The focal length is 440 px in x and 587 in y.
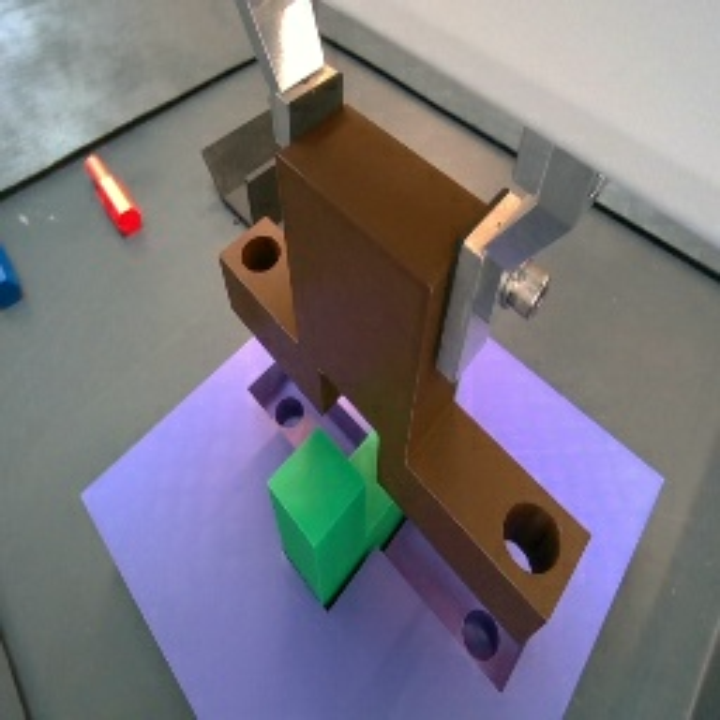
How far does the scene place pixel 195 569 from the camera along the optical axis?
0.221m

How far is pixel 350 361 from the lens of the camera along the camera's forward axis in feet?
0.551

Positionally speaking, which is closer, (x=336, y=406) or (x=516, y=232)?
(x=516, y=232)

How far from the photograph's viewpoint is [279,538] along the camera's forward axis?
229 millimetres

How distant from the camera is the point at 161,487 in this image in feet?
0.795

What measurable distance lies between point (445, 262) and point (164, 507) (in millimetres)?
191

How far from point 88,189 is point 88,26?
15.1cm

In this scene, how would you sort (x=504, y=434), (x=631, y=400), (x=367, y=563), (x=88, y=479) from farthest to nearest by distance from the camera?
(x=631, y=400), (x=88, y=479), (x=504, y=434), (x=367, y=563)

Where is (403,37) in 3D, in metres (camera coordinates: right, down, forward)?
(0.009, -0.043, 0.077)

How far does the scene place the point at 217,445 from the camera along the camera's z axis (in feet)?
0.838

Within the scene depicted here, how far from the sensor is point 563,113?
63 mm

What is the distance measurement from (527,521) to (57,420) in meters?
0.330

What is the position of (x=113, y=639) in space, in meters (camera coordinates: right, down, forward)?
(-0.140, 0.122, 0.256)

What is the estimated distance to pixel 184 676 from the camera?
198 mm

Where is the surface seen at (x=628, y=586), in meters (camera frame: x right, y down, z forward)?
(0.170, 0.102, 0.267)

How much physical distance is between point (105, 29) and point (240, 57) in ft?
0.527

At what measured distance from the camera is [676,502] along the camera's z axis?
29.2 centimetres

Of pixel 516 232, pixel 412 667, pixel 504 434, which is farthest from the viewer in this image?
pixel 504 434

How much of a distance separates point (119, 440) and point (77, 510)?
44mm

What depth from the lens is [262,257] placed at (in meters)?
0.240

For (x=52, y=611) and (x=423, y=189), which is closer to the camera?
(x=423, y=189)

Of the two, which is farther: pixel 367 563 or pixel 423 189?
pixel 367 563
